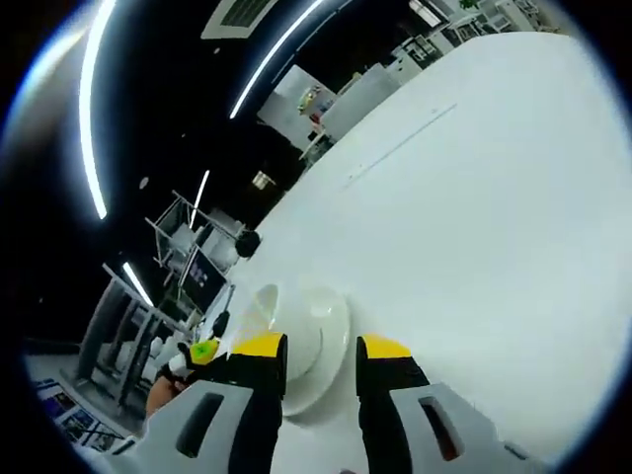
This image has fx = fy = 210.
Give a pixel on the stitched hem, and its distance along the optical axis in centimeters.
No stitched hem in view, so I can't say.
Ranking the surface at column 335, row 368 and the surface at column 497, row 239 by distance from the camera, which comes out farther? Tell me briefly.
The surface at column 335, row 368 is more distant.
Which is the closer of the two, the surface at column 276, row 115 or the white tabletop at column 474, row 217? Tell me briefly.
The white tabletop at column 474, row 217 is in front.
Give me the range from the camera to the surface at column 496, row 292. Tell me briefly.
Around 9.0 centimeters.
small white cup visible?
Yes.
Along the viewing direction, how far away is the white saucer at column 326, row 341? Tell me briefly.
18.3 centimeters, roughly.
